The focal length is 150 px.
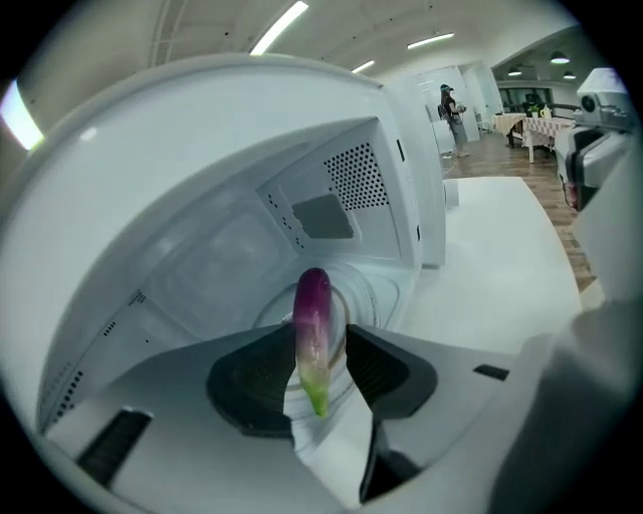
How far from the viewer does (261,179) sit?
0.232 m

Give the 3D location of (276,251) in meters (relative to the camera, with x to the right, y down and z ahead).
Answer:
(-0.099, -0.007, 0.328)

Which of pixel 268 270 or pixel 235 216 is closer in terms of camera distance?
pixel 235 216

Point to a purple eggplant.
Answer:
(313, 322)

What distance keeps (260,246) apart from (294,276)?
9.6 cm

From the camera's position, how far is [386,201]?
150mm

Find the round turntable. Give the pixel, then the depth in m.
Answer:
(374, 296), 0.187 m

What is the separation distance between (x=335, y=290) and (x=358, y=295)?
4.1cm

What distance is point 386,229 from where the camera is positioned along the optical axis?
17.5 cm

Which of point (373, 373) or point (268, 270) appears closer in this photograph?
point (373, 373)

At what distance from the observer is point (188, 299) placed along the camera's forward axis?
210 mm

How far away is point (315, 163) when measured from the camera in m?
0.167

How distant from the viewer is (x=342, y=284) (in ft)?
0.739

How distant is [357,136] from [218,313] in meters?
0.345

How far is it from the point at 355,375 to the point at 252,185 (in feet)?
0.998

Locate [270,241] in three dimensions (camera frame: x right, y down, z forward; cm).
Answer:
(-11.0, -2.9, 31.8)

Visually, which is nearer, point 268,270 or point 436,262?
point 436,262

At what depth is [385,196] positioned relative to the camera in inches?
5.78

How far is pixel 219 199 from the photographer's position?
21.4cm
